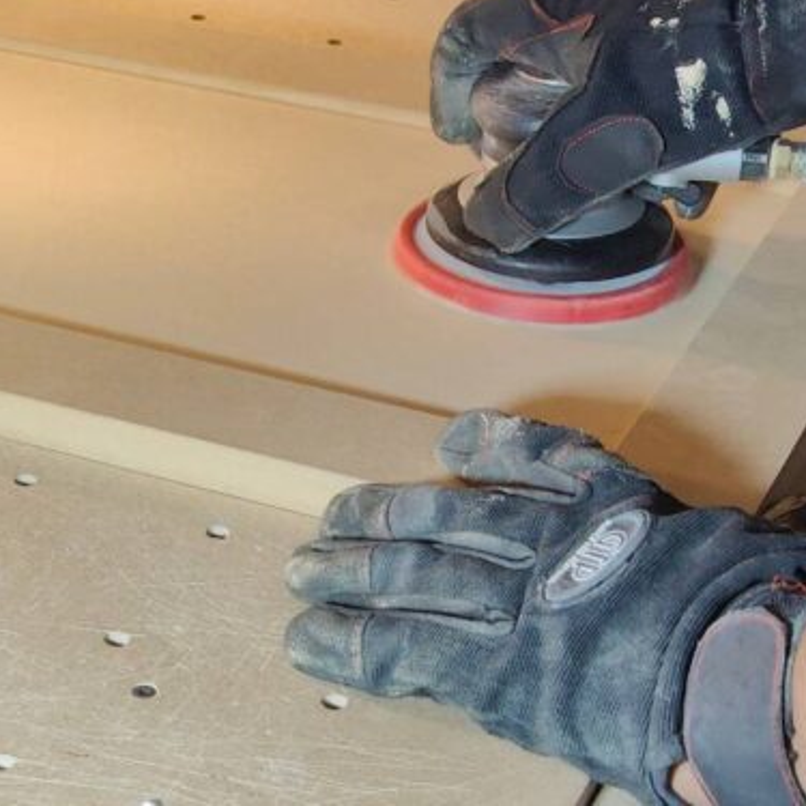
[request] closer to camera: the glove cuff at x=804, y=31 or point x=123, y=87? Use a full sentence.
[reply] Comparing the glove cuff at x=804, y=31 with point x=123, y=87, the nearer to the camera is the glove cuff at x=804, y=31.
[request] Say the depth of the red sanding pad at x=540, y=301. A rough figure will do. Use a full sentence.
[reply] The estimated depth of the red sanding pad at x=540, y=301 from the camera is 5 ft.
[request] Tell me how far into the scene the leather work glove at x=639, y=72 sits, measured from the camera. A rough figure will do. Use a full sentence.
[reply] The leather work glove at x=639, y=72 has a depth from the camera of 5 ft.
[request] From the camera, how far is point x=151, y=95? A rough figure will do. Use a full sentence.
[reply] From the lens, point x=151, y=95 is about 6 ft away.
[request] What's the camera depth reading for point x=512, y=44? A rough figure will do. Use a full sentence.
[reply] Point x=512, y=44 appears at a camera distance of 5 ft.
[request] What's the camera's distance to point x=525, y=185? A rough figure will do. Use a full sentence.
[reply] The depth of point x=525, y=185 is 5 ft.
